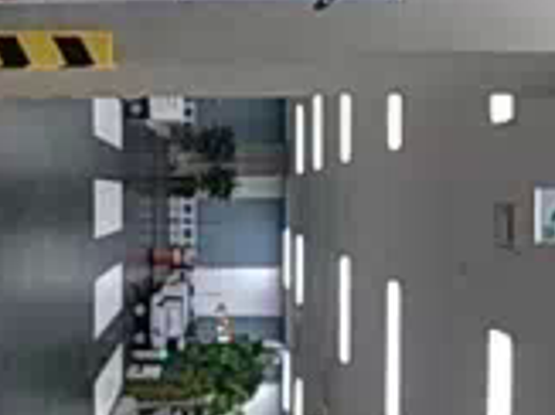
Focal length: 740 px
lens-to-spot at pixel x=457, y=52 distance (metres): 2.2
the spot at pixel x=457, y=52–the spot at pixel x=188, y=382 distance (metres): 7.5
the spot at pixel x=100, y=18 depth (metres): 2.1
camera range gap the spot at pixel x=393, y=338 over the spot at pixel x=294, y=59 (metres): 4.5
